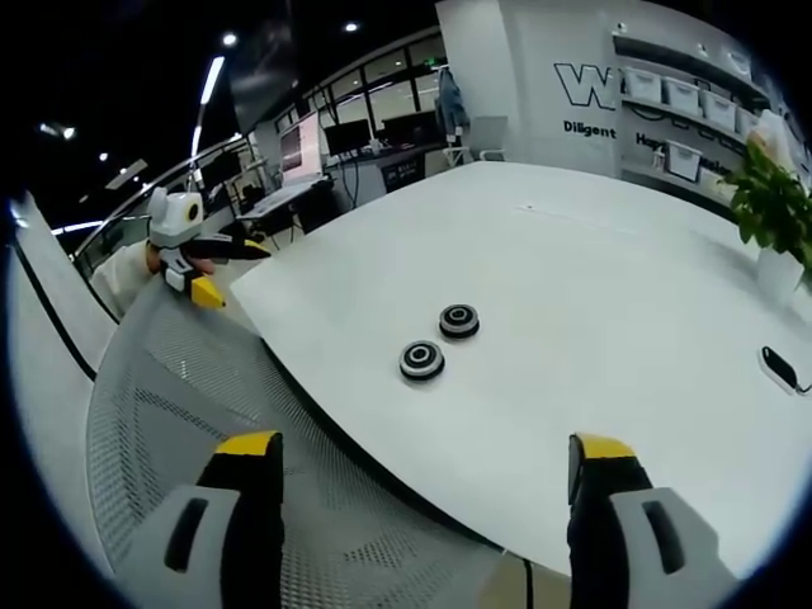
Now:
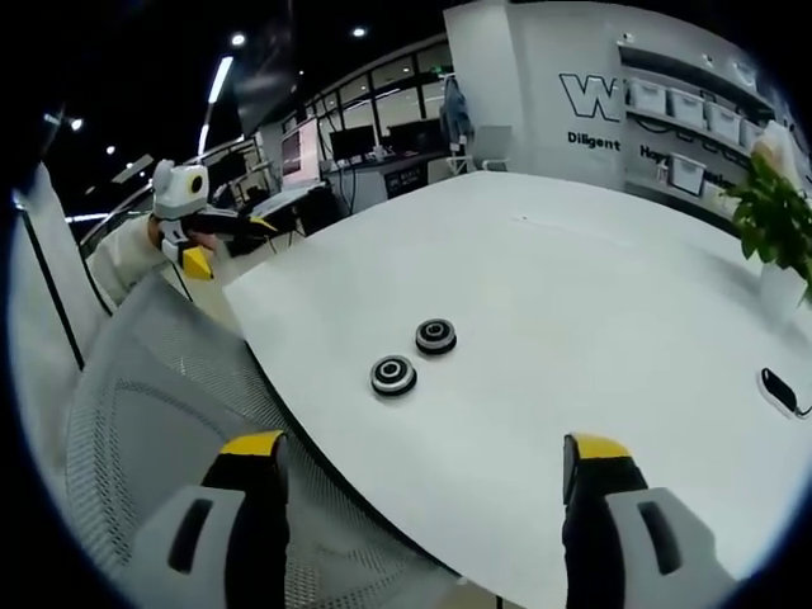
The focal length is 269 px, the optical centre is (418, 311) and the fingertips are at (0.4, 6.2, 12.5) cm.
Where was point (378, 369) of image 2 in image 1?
[407, 354]
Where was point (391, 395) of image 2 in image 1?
[420, 379]
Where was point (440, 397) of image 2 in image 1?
[466, 384]
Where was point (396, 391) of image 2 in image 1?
[425, 375]
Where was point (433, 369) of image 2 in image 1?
[458, 354]
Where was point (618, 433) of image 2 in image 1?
[624, 423]
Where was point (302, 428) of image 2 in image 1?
[329, 417]
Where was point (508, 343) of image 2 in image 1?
[526, 327]
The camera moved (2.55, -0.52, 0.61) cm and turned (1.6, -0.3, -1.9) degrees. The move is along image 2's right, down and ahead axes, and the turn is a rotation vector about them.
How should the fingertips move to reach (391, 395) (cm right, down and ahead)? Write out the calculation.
Same point in image 1: (420, 379)
Lens distortion: small
Corrected for the turn = (420, 379) rotated by (-1.6, 0.3, 1.9) degrees = (419, 387)
Disparity in x = 419 - 391 = 28 px
Pixels from centre = 419 - 418 = 1 px
Depth = (focal length * move right - pixels from centre * move ahead) / disparity = (269 * 2.55 - 1 * 0.61) / 28 = (685.95 - 0.61) / 28 = 685.34 / 28 = 24.5 cm
Right of the camera ~ -2.6 cm
Down from the camera ~ 7.9 cm
From the fingertips = (right, down, depth) - fingertips = (-2.6, 7.9, 24.5) - (0.4, 6.2, 12.5) = (-3.0, 1.7, 12.0) cm
If I closed now, would that point be between the fingertips? no
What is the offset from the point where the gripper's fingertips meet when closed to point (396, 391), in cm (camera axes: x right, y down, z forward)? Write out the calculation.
Same point in image 1: (425, 375)
Lens distortion: small
Corrected for the turn = (425, 375) rotated by (-1.6, 0.3, 1.9) degrees = (424, 383)
Disparity in x = 424 - 396 = 28 px
Pixels from centre = 424 - 418 = 6 px
Depth = (focal length * move right - pixels from centre * move ahead) / disparity = (269 * 2.55 - 6 * 0.61) / 28 = (685.95 - 3.66) / 28 = 682.29 / 28 = 24.4 cm
Right of the camera ~ -2.1 cm
Down from the camera ~ 7.5 cm
From the fingertips = (right, down, depth) - fingertips = (-2.1, 7.5, 24.4) - (0.4, 6.2, 12.5) = (-2.5, 1.3, 11.9) cm
If I closed now, would that point be between the fingertips? no
